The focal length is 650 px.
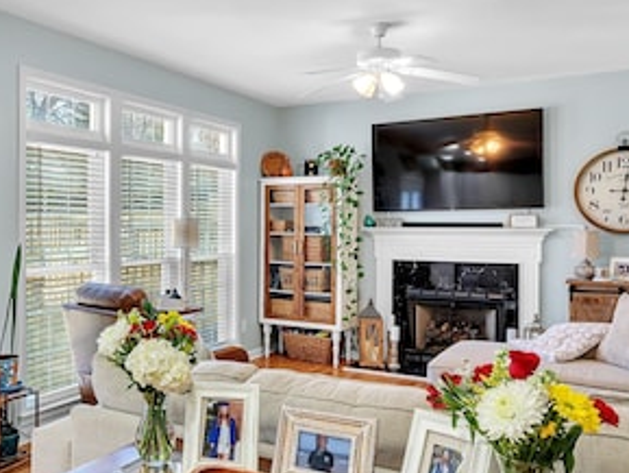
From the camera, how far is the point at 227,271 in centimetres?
656

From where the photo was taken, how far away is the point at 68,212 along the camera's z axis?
443 centimetres

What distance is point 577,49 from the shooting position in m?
5.22

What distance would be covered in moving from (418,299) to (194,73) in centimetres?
304

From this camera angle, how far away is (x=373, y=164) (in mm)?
6820

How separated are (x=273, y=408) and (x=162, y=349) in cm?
37

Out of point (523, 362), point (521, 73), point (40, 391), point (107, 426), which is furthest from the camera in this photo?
point (521, 73)

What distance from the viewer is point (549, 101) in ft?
20.5

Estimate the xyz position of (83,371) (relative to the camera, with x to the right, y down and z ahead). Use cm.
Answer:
(-130, 76, 350)

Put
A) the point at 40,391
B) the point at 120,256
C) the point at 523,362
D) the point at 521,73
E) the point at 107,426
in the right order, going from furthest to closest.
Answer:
the point at 521,73 > the point at 120,256 > the point at 40,391 > the point at 107,426 > the point at 523,362

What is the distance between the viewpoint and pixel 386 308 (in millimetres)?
6708

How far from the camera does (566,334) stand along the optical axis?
4.87 meters

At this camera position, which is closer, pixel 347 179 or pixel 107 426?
pixel 107 426

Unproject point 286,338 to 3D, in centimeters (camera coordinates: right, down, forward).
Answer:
(-34, 107, 689)

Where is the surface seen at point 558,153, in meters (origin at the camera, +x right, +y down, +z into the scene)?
(2.10, -0.74, 6.23)

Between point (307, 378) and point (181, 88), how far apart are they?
428cm

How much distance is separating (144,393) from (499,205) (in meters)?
5.15

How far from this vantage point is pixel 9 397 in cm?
347

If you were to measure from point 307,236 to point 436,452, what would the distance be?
5.39m

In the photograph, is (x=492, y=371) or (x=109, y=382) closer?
(x=492, y=371)

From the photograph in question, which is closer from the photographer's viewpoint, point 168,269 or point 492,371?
point 492,371

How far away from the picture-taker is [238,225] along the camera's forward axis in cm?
659

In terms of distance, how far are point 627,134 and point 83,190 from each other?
453 cm
